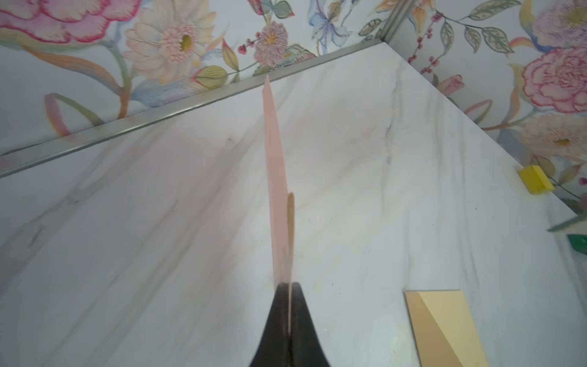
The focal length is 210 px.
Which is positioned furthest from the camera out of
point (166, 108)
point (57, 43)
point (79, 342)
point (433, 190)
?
point (433, 190)

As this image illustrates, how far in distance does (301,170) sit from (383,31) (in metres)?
0.623

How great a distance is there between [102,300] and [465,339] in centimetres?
45.5

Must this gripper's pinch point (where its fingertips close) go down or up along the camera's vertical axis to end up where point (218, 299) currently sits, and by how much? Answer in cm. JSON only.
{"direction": "down", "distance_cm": 7.9}

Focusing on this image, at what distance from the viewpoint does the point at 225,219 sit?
0.906ft

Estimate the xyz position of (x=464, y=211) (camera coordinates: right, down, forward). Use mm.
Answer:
(340, 61, 403)

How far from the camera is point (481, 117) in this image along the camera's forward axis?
60.6cm

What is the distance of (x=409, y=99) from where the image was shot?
532 millimetres

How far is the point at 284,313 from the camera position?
74mm

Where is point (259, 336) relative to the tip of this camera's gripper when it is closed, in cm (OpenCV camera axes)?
(-3.5, 11.4, 13.4)

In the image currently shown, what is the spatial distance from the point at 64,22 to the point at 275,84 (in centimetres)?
29.4

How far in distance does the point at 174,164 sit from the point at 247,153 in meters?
0.106

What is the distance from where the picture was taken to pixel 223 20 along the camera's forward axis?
0.326m

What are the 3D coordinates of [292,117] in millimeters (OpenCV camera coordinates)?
(3, -110, 393)

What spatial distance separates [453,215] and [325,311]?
0.311 metres

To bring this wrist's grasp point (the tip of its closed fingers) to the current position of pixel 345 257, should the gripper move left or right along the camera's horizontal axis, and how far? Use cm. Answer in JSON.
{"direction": "right", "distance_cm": 7.8}

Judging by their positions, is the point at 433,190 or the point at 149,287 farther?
the point at 433,190

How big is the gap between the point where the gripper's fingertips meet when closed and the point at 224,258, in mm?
185

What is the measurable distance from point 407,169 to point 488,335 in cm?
26.3

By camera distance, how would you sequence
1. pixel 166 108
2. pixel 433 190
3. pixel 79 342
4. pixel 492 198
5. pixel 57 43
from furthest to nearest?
pixel 492 198
pixel 433 190
pixel 166 108
pixel 57 43
pixel 79 342

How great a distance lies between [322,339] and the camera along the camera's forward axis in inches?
9.62

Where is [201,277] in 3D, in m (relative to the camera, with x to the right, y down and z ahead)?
(-0.104, 0.107, 0.239)

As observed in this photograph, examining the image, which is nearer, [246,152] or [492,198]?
[246,152]

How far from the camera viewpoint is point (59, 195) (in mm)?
238

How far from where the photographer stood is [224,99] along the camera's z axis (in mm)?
368

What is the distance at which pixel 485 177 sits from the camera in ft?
1.546

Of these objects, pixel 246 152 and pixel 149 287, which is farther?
pixel 246 152
